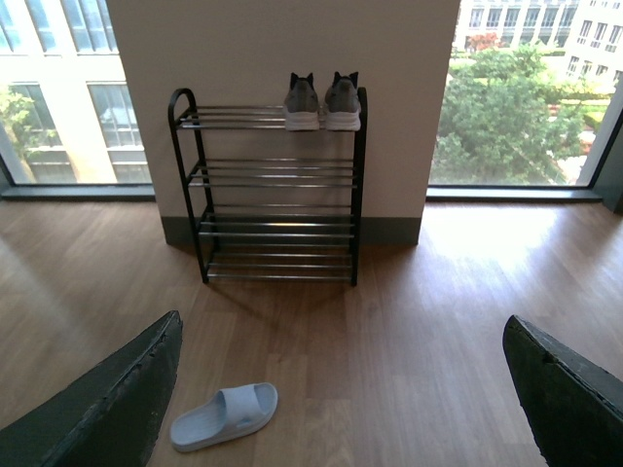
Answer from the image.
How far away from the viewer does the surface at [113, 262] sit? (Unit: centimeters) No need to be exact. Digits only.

130

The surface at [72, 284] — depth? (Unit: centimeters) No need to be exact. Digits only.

120

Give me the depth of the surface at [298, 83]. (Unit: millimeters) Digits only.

948

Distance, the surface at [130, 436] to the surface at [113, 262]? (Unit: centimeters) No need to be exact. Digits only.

137

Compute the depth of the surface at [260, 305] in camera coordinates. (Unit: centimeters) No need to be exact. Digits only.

111

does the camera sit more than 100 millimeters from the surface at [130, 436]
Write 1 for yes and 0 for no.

0

